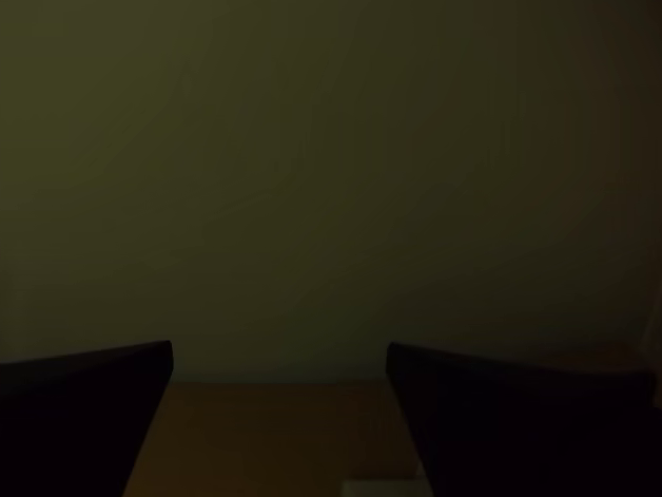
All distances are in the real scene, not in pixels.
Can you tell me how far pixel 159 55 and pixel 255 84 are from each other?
160mm

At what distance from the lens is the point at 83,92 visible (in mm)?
444

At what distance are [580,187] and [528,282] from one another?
23.7 cm

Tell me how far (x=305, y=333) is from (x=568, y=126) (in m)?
0.666

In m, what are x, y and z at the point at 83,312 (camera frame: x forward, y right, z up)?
(0.542, -0.442, -0.117)

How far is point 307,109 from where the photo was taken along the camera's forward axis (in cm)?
51.9

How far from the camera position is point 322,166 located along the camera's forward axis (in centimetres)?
54.7

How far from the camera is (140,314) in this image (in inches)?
22.11

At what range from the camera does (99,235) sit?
1.681ft

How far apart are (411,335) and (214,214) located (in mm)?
411

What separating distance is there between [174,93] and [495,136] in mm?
537

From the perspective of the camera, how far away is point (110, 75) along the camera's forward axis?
1.463 feet

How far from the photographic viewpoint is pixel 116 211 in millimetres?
507

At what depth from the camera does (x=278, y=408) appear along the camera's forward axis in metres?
0.566

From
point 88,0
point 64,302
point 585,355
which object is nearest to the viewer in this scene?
point 88,0

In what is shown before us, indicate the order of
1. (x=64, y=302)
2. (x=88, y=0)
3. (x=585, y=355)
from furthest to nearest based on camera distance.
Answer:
(x=585, y=355), (x=64, y=302), (x=88, y=0)

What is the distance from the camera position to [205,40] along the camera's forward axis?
46.2cm

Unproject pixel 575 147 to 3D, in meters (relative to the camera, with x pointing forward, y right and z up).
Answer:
(0.612, 0.515, 0.209)

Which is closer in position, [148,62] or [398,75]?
[148,62]

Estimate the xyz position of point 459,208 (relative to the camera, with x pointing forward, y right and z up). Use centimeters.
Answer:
(60.5, 22.4, 6.9)

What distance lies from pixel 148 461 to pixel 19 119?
606 mm

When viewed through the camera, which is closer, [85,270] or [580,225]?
[85,270]

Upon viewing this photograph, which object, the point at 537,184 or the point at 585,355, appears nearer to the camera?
the point at 537,184
